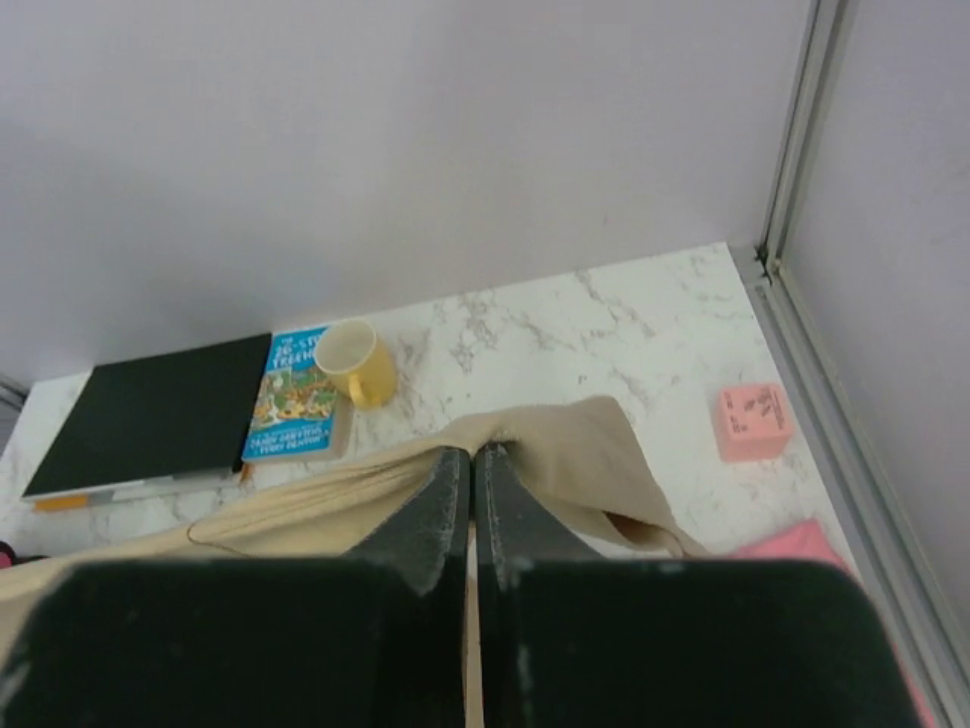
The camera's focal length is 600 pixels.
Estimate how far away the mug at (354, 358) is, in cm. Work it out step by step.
Physical span ~ 11.7 cm
Endpoints: (330, 328), (388, 400)
Span in the image = sqrt((388 - 330)**2 + (400 - 328)**2) = 92 px
Distance from the camera = focal length * physical span / span in the image = 600 * 11.7 / 92 = 76.3 cm
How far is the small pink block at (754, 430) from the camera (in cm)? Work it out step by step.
Physical span ~ 7.7 cm
Endpoints: (750, 386), (757, 459)
Span in the image = sqrt((757 - 750)**2 + (459 - 386)**2) = 73 px
Distance from the camera = focal length * physical span / span in the image = 600 * 7.7 / 73 = 63.3 cm
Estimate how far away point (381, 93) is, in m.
0.599
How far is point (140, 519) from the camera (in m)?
0.772
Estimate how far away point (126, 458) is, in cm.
79.2
